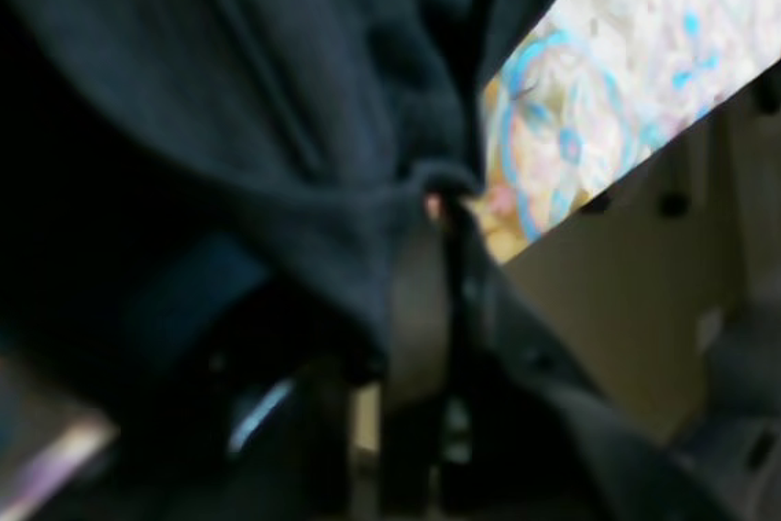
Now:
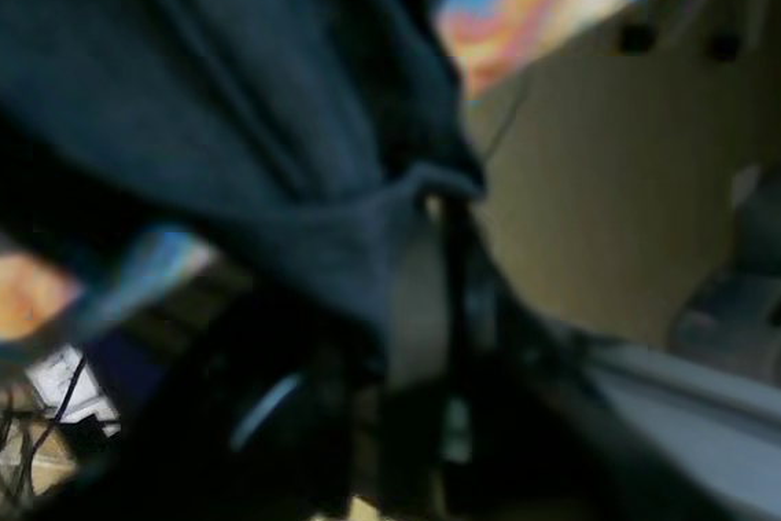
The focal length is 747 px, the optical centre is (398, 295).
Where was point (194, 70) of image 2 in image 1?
moved
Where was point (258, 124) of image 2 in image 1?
moved
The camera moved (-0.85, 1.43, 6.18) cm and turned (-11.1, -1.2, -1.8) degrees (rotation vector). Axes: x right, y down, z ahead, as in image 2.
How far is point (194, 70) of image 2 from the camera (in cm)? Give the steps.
Match in image 1: it moved, so can't triangulate
Depth ≈ 10.3 cm
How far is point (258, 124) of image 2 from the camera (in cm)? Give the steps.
Match in image 1: it moved, so can't triangulate
Depth ≈ 10.4 cm
